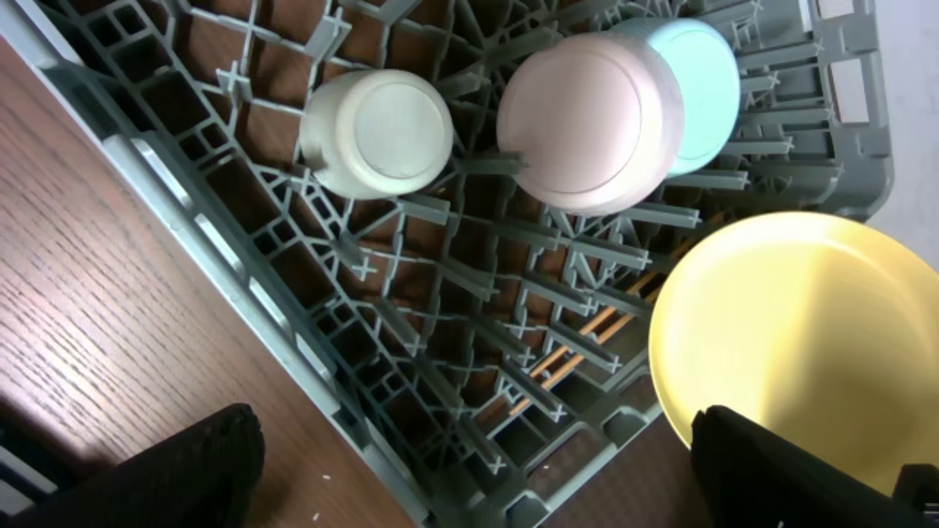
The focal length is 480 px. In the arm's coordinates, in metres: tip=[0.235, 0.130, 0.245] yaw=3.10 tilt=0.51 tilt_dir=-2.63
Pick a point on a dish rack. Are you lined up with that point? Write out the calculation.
Dish rack: at (445, 305)
Where the gripper would land: (309, 249)
Error right in the picture ≈ 0.098 m
Error up in the picture ≈ -0.051 m
Picture right, in the arm's axes = (cos(yaw), sin(yaw)) = (cos(3.10), sin(3.10)) = (-0.999, 0.042)
Picture up, in the arm's axes = (-sin(yaw), cos(yaw)) = (-0.042, -0.999)
Move = error right × picture right + error up × picture up = 0.098 × (-0.999, 0.042) + (-0.051) × (-0.042, -0.999) = (-0.096, 0.055) m
Target = tip + move = (0.235, 0.130) + (-0.096, 0.055) = (0.139, 0.185) m
Distance to move = √((-0.096)² + 0.055²) = 0.111 m
Lined up (within 0.02 m)? 0.111 ≥ 0.02, so no
